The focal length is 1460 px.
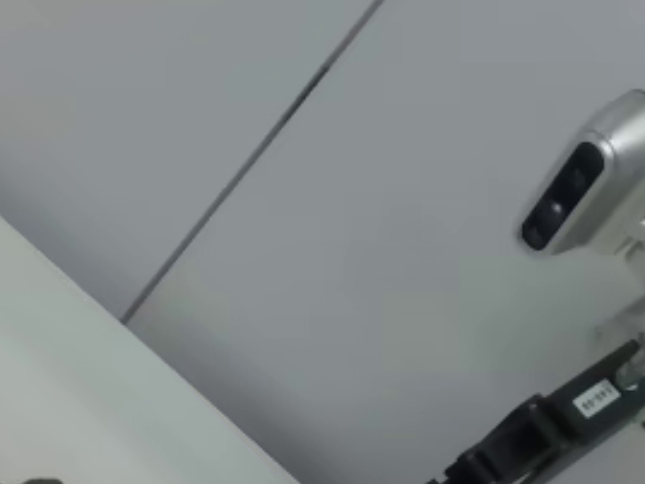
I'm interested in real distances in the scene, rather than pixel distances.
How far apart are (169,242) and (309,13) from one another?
16.2 centimetres

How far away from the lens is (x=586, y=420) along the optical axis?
2.043 feet

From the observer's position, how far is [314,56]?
880 mm

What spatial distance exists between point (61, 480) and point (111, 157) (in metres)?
0.340

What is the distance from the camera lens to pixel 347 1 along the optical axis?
2.872 ft

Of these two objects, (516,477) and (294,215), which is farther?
(294,215)

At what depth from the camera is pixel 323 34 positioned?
87.8cm

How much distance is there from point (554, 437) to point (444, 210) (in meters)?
0.270

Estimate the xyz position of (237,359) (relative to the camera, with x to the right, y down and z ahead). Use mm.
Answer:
(-52, 72, 890)

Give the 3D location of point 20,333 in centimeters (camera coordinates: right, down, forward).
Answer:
(-15.1, 4.6, 72.5)

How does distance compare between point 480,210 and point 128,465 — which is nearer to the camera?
point 128,465

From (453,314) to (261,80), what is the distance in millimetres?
181

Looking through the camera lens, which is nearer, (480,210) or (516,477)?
(516,477)

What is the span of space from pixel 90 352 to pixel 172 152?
16.6 cm

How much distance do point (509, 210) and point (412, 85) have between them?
92 millimetres

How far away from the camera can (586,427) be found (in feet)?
2.039

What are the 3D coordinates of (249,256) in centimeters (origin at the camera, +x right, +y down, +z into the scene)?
(-4.4, 0.9, 88.8)

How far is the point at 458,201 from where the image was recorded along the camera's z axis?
86.5 centimetres

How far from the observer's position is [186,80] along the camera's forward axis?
35.20 inches

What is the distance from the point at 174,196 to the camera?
0.896m

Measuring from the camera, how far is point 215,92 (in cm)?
89.0
